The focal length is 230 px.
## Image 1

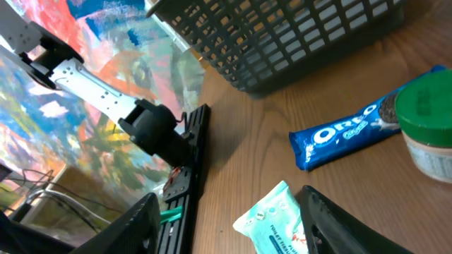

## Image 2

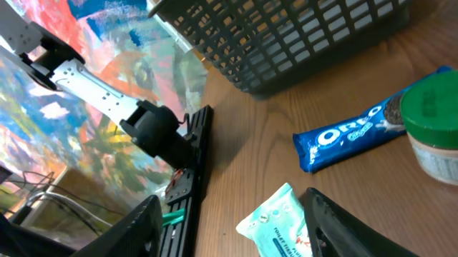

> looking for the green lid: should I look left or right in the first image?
right
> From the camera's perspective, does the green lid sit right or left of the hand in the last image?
right
